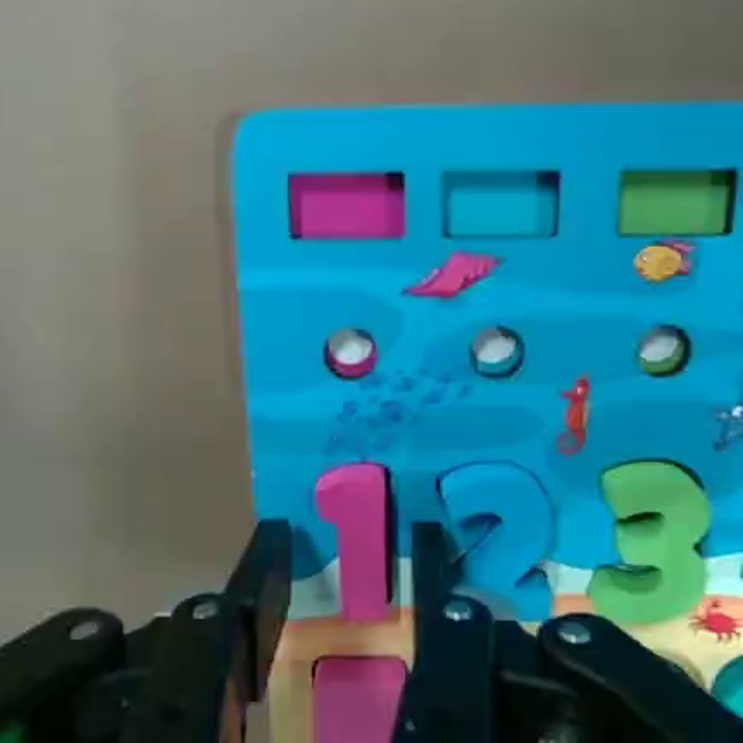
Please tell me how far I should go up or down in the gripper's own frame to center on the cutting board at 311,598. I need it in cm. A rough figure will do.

This photo doesn't show any cutting board.

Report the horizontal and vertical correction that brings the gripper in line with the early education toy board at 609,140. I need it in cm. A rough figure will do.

right: 6 centimetres, up: 9 centimetres

